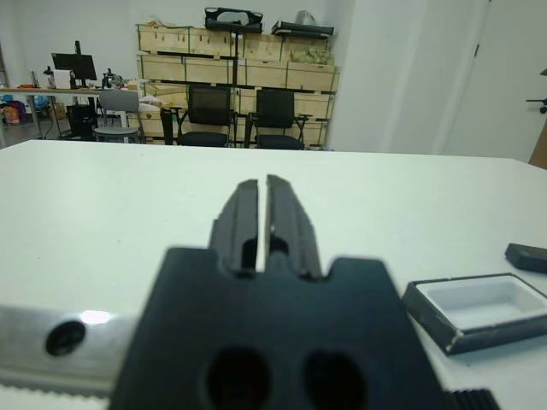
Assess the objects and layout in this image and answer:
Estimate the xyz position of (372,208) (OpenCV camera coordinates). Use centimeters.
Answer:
(16.9, 0.3, 38.3)

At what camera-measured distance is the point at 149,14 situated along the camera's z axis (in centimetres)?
290.0

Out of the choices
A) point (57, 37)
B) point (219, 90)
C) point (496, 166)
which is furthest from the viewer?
point (57, 37)

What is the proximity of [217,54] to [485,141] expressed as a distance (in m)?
2.988

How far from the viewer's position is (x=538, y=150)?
218.4cm

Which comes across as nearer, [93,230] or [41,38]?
[93,230]

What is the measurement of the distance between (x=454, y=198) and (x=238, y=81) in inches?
109.98

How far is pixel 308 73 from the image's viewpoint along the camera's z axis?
9.153ft

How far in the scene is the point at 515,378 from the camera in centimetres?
14.7

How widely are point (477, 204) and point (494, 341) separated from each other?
13.39 inches

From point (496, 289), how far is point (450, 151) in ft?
11.281

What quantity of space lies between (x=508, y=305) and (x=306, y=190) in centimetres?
28.7

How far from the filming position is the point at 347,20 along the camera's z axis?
2587 mm

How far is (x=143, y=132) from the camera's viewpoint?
2724 mm

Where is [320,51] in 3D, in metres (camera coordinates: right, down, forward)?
(0.687, -1.801, 2.915)

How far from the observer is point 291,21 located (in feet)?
10.012

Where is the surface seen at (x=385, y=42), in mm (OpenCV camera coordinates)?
(1295, -1706, 2589)

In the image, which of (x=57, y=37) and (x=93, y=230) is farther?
(x=57, y=37)

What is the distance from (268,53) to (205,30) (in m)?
0.718

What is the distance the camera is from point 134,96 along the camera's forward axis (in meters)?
2.568

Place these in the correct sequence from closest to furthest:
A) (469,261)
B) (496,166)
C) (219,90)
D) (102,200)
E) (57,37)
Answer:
(469,261) < (102,200) < (496,166) < (219,90) < (57,37)

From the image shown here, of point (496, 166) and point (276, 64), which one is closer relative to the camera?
point (496, 166)

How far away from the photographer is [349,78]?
2731mm
